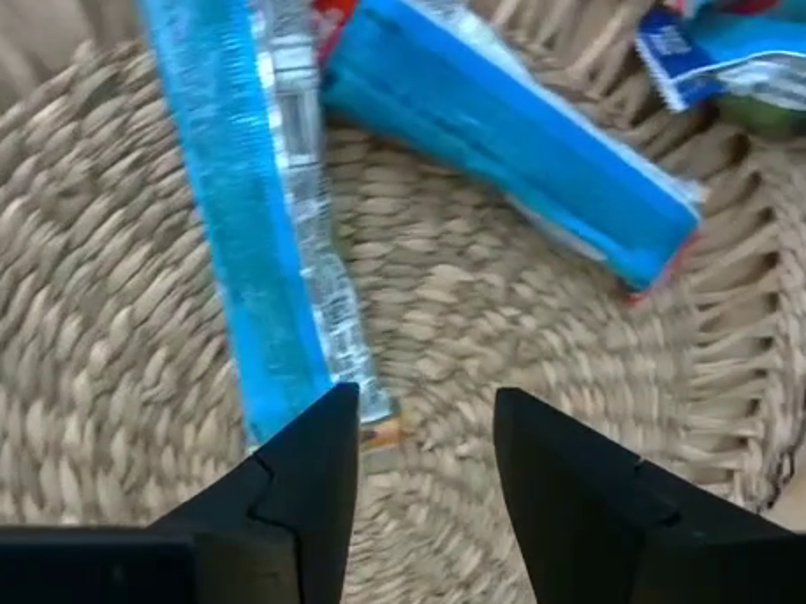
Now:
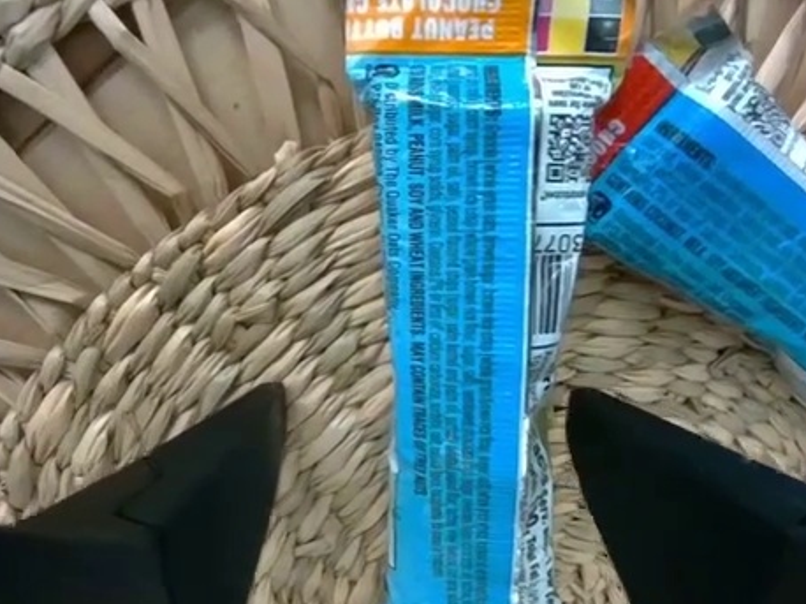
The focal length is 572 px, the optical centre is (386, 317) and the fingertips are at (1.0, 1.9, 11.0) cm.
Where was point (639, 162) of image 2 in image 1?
[353, 39]
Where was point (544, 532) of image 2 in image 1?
[351, 330]
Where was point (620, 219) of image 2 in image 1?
[348, 85]
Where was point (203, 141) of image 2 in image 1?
[12, 42]
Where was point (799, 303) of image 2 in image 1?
[497, 142]
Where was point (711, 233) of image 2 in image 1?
[416, 90]
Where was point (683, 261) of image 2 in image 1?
[401, 114]
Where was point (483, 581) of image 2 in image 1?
[307, 374]
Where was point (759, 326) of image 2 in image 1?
[473, 165]
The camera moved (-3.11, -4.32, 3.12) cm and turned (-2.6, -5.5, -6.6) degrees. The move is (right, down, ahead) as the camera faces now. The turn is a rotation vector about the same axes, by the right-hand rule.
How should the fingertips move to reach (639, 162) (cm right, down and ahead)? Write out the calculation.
In image 1: (353, 39)
Lens distortion: small
Corrected for the turn = (353, 39) rotated by (2.6, 5.5, 6.6) degrees = (442, 7)
Disparity in x = 442 - 639 = -197 px
Pixels from centre = 442 - 386 = 56 px
Depth = (focal length * move right - pixels from centre * move ahead) / disparity = (572 * (-3.11) - 56 * 3.12) / (-197) = (-1778.92 - 174.72) / (-197) = -1953.64 / (-197) = 9.9 cm
Right of the camera = (x - centre x) * depth / focal length = (639 - 386) * 9.9 / 572 = 4.4 cm
Down from the camera = (y - centre y) * depth / focal length = (162 - 317) * 9.9 / 572 = -2.7 cm
From the fingertips = (right, down, depth) - fingertips = (4.4, -2.7, 9.9) - (1.0, 1.9, 11.0) = (3.4, -4.6, -1.1) cm
Is that point where the fingertips would close? no
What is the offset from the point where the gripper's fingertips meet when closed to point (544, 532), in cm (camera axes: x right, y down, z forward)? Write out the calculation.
In image 1: (351, 330)
Lens distortion: small
Corrected for the turn = (351, 330) rotated by (2.6, 5.5, 6.6) degrees = (406, 303)
Disparity in y = 303 - 532 = -229 px
Pixels from centre = 303 - 317 = -14 px
Depth = (focal length * move down - pixels from centre * move ahead) / disparity = (572 * (-4.32) - (-14) * 3.12) / (-229) = (-2471.04 - (-43.68)) / (-229) = -2427.36 / (-229) = 10.6 cm
Right of the camera = (x - centre x) * depth / focal length = (544 - 386) * 10.6 / 572 = 2.9 cm
Down from the camera = (y - centre y) * depth / focal length = (532 - 317) * 10.6 / 572 = 4.0 cm
From the fingertips = (right, down, depth) - fingertips = (2.9, 4.0, 10.6) - (1.0, 1.9, 11.0) = (1.9, 2.1, -0.4) cm
Is that point where the fingertips would close? no
